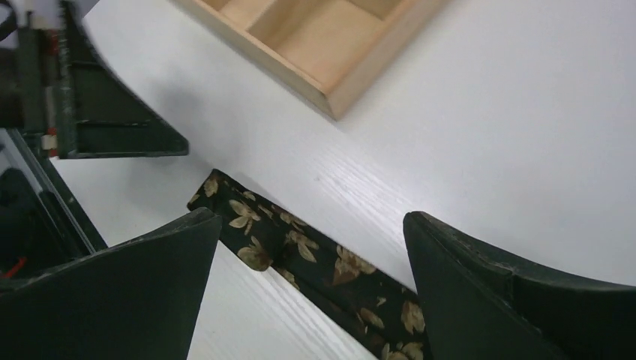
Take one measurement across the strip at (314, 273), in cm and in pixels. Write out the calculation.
Actual span: about 4.8 cm
Edge pixels: (301, 292), (336, 243)
Span in the image = sqrt((336 - 301)^2 + (292 - 243)^2) = 60 px
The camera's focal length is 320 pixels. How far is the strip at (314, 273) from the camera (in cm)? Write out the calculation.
Depth = focal length * actual span / span in the image = 320 * 4.8 / 60 = 25.6 cm
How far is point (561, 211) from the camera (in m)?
0.23
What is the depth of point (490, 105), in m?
0.27
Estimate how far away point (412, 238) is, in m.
0.14
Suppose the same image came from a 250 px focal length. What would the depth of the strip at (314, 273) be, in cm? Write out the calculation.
Depth = focal length * actual span / span in the image = 250 * 4.8 / 60 = 20.0 cm
